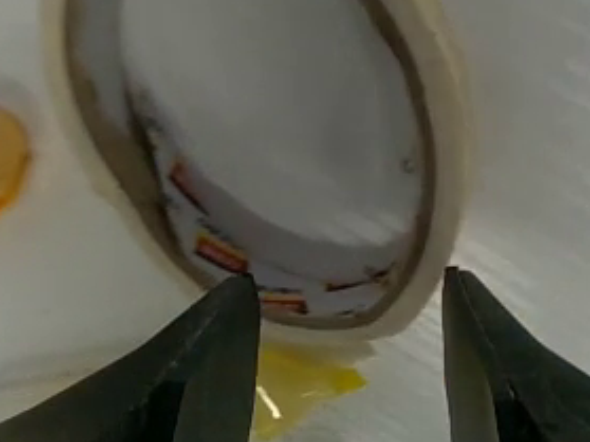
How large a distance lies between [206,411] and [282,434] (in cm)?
10.6

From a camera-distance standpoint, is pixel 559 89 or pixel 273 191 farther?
pixel 273 191

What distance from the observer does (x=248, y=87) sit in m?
0.180

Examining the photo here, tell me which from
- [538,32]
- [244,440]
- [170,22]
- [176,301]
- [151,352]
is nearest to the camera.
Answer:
[151,352]

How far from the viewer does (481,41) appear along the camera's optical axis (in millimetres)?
161

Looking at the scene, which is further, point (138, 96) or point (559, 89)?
point (138, 96)

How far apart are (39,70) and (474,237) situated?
104 mm

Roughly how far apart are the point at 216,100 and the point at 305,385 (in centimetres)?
6.7

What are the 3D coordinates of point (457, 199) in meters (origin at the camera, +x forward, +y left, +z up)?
(0.161, -0.032, 0.004)

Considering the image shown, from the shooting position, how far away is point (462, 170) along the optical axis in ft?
0.524

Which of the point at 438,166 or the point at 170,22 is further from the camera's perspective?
the point at 170,22

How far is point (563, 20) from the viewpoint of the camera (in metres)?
0.155

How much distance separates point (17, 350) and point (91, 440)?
6.12 inches

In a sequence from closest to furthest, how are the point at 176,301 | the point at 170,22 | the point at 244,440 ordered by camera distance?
the point at 244,440 < the point at 170,22 < the point at 176,301

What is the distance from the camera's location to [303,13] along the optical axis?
0.170 meters

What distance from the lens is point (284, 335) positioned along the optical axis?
0.184 m

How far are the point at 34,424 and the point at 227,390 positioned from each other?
3.2 centimetres

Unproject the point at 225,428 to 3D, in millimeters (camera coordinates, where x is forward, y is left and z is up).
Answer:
(112, 9, -27)

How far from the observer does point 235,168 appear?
0.614ft

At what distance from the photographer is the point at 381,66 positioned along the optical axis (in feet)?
0.555

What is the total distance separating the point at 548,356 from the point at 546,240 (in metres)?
0.076

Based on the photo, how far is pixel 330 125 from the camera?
0.580 feet

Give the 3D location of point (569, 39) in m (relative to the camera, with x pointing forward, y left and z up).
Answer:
(0.156, -0.053, 0.035)
